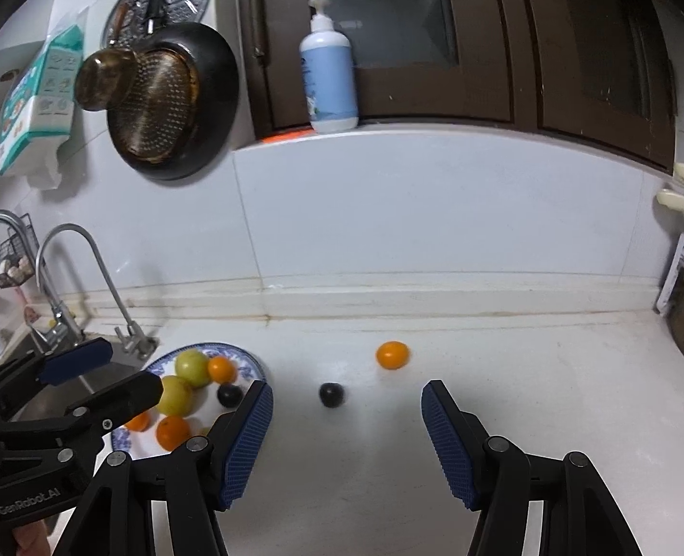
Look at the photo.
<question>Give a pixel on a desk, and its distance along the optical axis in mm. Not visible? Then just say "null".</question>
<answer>(391, 480), 208 mm</answer>
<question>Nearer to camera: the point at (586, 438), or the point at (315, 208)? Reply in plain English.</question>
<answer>the point at (586, 438)</answer>
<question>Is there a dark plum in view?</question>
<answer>yes</answer>
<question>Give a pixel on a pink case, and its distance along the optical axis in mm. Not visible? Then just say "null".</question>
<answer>null</answer>
